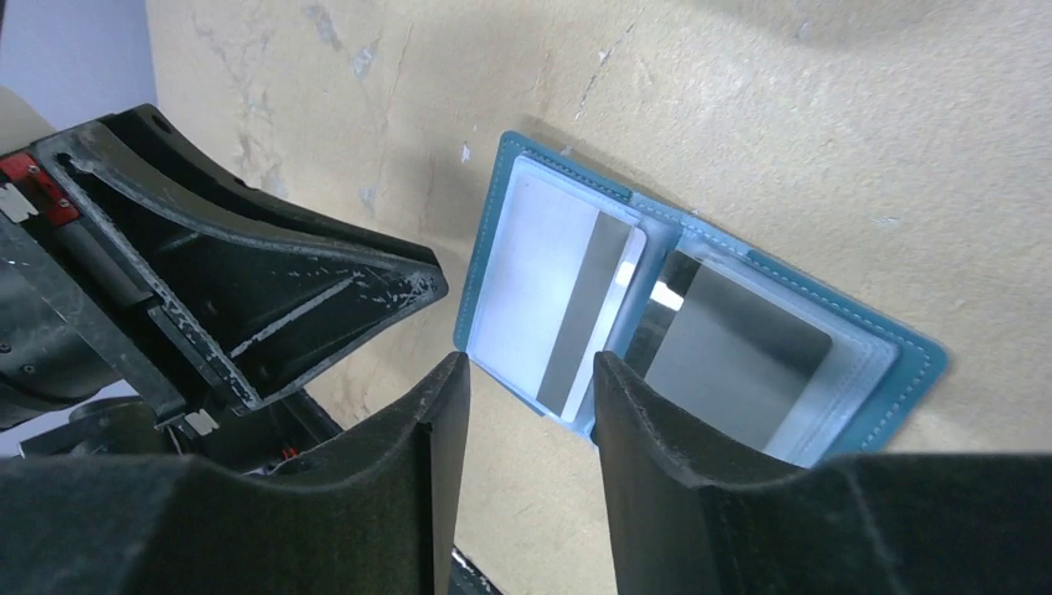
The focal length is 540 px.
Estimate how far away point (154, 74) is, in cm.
47.2
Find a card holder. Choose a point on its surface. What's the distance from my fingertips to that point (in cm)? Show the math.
Where the fingertips would meet: pixel (530, 361), depth ≈ 15.0 cm
Card holder: pixel (604, 272), depth ≈ 18.7 cm
Forward = object depth - fingertip depth = 18.7 - 15.0 = 3.7 cm
Right of the fingertips ≈ 2.5 cm
Down from the fingertips ≈ -2.7 cm
Distance = sqrt(forward^2 + right^2 + down^2) = sqrt(3.7^2 + 2.5^2 + (-2.7)^2) = 5.2 cm
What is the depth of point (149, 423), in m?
0.351
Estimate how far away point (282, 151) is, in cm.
34.9
